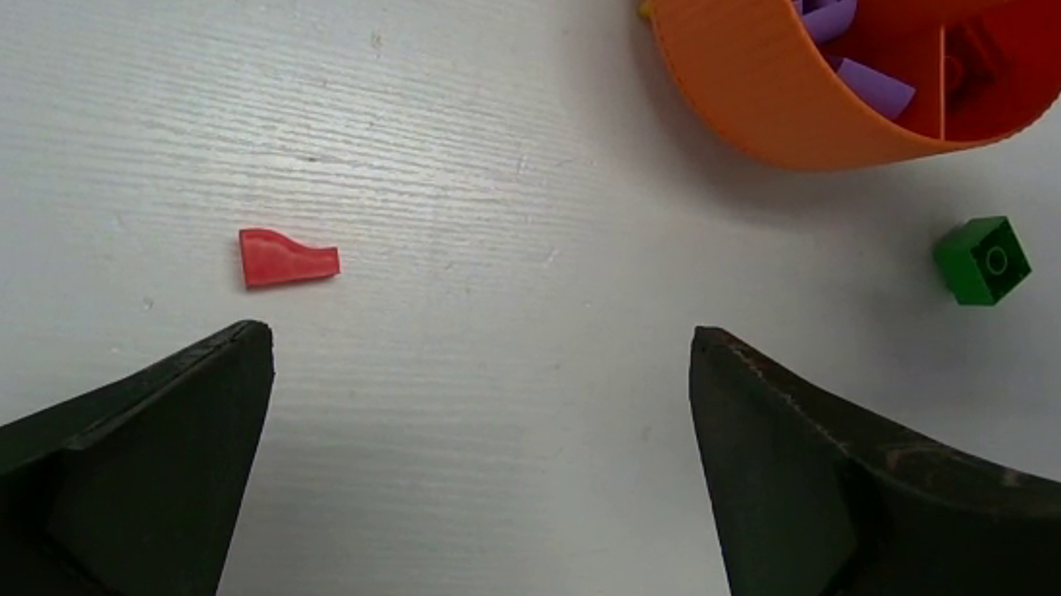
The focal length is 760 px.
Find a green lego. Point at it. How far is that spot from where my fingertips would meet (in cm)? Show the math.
Where the fingertips would meet: at (477, 339), depth ≈ 14.9 cm
Green lego: at (979, 257), depth ≈ 35.8 cm
Forward = object depth − fingertip depth = 35.8 − 14.9 = 20.9 cm
Right of the fingertips ≈ 23.1 cm
Down from the fingertips ≈ -1.5 cm
Total distance = √(forward² + right² + down²) = √(20.9² + 23.1² + (-1.5)²) = 31.2 cm
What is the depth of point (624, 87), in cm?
31.9
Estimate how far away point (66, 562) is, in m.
0.08
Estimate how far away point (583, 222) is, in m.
0.31
